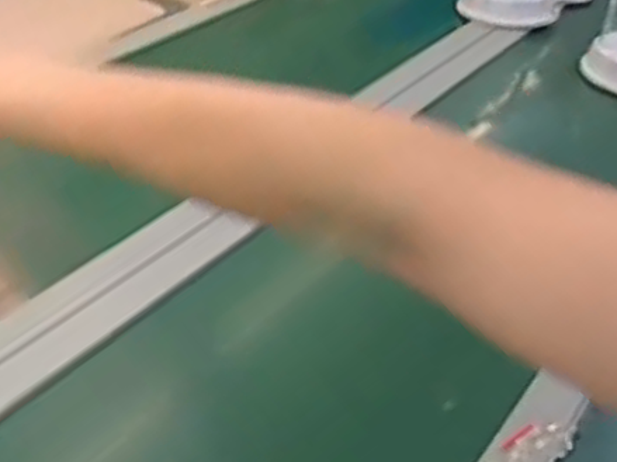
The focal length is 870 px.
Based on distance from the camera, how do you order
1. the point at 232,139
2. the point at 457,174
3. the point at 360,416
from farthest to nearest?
the point at 360,416 > the point at 232,139 > the point at 457,174

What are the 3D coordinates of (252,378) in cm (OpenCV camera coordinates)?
(-4.8, 12.5, 73.2)

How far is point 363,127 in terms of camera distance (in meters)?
0.363

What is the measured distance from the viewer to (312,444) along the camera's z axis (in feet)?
2.379

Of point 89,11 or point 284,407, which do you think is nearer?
point 284,407

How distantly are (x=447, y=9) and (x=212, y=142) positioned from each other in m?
1.170

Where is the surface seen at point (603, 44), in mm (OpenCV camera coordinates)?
(402, -255, 1227)

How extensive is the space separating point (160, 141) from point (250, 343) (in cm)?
33.9

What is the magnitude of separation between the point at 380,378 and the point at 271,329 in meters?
0.096

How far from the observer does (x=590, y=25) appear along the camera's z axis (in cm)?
143.5

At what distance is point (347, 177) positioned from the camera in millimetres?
367

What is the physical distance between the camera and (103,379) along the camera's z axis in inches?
29.34

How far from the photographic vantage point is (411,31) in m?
1.595

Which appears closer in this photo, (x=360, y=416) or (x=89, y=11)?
(x=360, y=416)

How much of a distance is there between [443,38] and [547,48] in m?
0.173

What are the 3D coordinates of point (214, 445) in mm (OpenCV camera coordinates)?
(-82, 186, 745)

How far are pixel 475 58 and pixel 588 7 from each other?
19.2 centimetres

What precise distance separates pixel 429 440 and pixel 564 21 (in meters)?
0.936

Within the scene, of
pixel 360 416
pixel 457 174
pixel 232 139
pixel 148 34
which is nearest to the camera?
pixel 457 174

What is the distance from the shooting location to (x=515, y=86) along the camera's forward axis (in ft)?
4.966

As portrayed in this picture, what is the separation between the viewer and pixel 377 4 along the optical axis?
163.7cm

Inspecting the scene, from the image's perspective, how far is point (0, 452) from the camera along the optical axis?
0.741 meters
